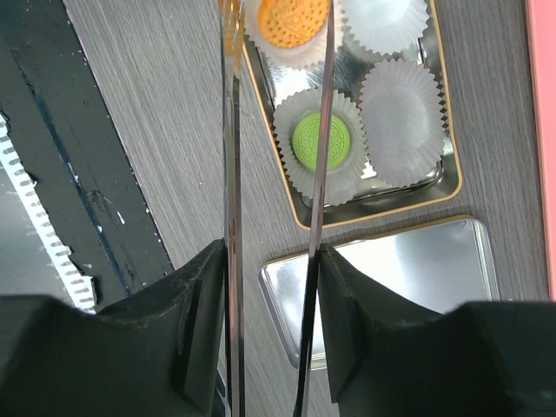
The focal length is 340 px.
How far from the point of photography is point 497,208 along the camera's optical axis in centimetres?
26.9

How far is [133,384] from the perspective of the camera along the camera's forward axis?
0.188ft

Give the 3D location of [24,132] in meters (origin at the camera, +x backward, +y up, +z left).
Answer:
(-0.309, 0.069, 0.233)

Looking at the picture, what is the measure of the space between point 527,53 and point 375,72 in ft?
0.357

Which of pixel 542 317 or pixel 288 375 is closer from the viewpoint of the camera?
pixel 542 317

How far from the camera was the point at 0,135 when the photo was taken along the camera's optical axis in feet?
1.028

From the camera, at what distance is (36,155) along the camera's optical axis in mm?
314

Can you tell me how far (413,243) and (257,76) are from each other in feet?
0.612

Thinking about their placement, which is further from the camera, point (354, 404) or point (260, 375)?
point (260, 375)

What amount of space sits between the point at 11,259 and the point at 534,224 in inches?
19.56

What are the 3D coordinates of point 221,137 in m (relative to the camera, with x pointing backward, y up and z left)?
(-0.285, 0.059, 0.049)

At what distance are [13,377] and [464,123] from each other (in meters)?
0.287

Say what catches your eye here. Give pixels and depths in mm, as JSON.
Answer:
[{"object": "green cookie", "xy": [307, 142], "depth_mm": 261}, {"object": "orange cookie", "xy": [293, 21], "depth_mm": 234}]

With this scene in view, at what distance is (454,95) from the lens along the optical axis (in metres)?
0.249

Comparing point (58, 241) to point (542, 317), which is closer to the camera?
point (542, 317)

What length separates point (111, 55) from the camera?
0.278 metres

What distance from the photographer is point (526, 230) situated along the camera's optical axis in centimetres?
27.1

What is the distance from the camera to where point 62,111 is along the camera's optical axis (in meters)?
0.298
